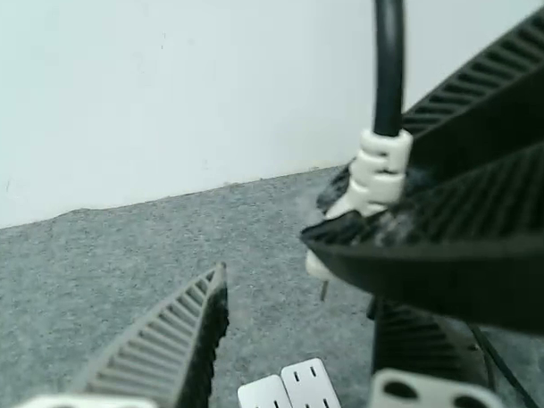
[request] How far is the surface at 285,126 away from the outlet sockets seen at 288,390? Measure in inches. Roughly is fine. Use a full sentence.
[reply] A string stretched from the surface at 285,126 to the outlet sockets seen at 288,390 would measure 13 inches.
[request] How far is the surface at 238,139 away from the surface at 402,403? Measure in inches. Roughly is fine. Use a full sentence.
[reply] A string stretched from the surface at 238,139 to the surface at 402,403 would measure 17 inches.
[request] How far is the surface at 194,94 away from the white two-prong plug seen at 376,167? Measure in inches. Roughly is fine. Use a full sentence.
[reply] A string stretched from the surface at 194,94 to the white two-prong plug seen at 376,167 would measure 15 inches.
